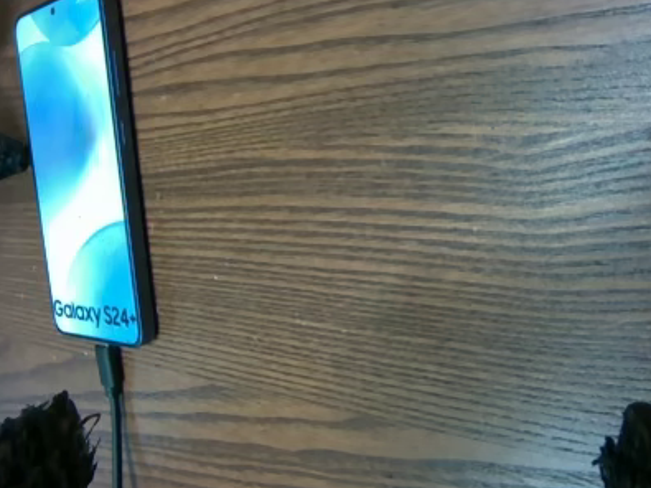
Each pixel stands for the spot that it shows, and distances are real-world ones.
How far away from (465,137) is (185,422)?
18.2 cm

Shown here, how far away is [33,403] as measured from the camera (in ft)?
1.095

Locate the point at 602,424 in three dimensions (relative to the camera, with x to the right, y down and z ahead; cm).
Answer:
(7.5, 4.9, 14.1)

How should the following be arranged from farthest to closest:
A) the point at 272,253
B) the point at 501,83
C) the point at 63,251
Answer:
the point at 63,251
the point at 272,253
the point at 501,83

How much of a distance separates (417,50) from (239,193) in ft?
0.287

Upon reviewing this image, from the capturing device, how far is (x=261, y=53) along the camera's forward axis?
7.45 inches

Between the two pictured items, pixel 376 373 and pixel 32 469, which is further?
pixel 376 373

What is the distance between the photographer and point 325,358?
194 millimetres

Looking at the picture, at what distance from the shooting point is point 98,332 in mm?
261

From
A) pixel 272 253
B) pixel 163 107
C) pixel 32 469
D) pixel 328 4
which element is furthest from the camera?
pixel 163 107

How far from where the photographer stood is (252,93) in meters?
0.194

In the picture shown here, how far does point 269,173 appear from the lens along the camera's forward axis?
0.642ft

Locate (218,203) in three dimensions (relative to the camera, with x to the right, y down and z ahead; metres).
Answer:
(-0.042, -0.016, 0.214)

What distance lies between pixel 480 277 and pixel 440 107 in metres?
0.051

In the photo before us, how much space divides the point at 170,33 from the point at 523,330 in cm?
17.2

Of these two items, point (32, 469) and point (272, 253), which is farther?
point (272, 253)

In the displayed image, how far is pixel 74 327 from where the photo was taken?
0.894ft

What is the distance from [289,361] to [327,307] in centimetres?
3.0

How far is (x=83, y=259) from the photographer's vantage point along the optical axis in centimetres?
26.0

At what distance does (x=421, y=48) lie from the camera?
15.4cm

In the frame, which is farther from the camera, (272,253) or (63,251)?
(63,251)

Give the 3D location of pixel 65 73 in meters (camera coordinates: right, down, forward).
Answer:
(-0.116, -0.076, 0.244)

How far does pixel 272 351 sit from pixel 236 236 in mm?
47
